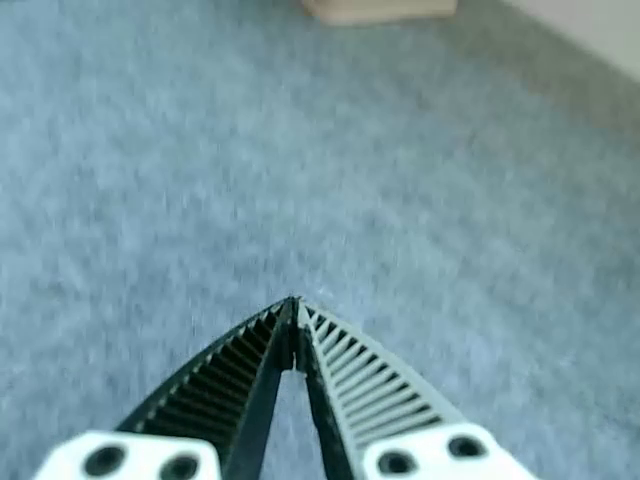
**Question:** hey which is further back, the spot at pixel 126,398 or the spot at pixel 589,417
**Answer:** The spot at pixel 589,417

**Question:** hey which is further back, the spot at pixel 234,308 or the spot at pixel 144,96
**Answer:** The spot at pixel 144,96

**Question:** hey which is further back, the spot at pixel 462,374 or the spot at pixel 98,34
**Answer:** The spot at pixel 98,34

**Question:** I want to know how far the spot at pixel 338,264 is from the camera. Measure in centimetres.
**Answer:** 20.4 cm

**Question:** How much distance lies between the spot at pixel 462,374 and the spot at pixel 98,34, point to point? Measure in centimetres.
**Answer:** 28.6 cm

